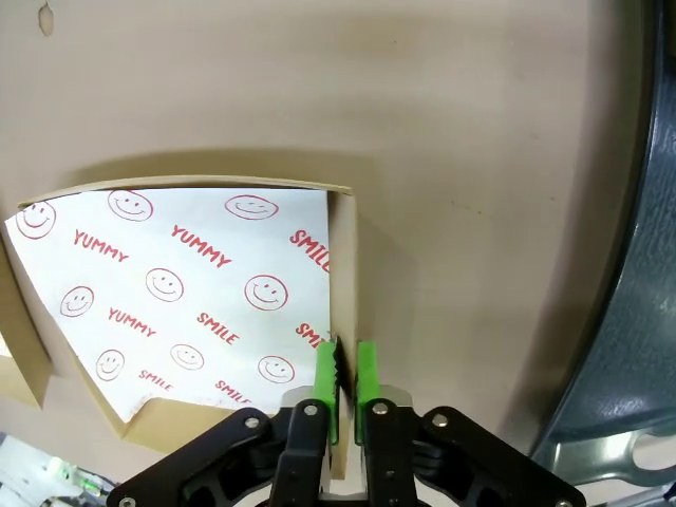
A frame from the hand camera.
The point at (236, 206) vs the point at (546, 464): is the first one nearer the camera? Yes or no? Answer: Yes.
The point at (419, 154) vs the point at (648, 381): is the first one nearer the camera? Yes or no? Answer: Yes.
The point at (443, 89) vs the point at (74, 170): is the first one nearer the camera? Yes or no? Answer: Yes.
